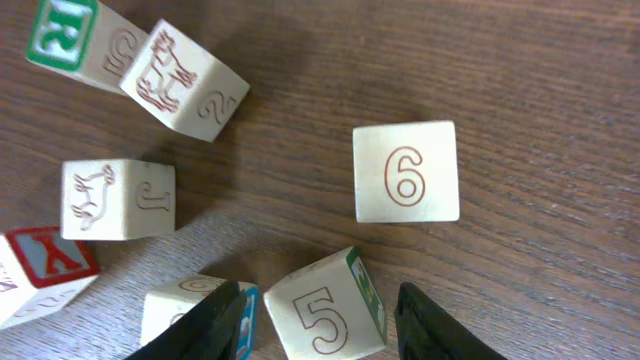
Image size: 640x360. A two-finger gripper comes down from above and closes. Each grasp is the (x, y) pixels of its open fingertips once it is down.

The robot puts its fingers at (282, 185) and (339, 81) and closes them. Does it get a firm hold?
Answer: No

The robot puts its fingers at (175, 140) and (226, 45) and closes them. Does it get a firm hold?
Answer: Yes

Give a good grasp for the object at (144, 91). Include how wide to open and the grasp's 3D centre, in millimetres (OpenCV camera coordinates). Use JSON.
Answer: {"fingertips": [[166, 146], [240, 39]], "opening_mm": 56, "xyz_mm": [-50, -37, 140]}

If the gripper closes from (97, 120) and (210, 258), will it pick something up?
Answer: No

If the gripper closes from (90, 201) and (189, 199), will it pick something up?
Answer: Yes

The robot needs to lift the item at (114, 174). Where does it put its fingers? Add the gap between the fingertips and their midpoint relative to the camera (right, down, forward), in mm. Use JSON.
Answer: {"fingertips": [[135, 145], [139, 256]], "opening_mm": 50, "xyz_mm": [-80, 10, 144]}

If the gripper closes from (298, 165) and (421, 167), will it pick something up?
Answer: No

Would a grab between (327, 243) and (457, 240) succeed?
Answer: No

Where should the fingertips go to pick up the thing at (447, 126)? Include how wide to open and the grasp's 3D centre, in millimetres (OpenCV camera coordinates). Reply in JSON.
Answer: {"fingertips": [[330, 180], [476, 176]], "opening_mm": 53, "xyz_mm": [31, 0, 120]}

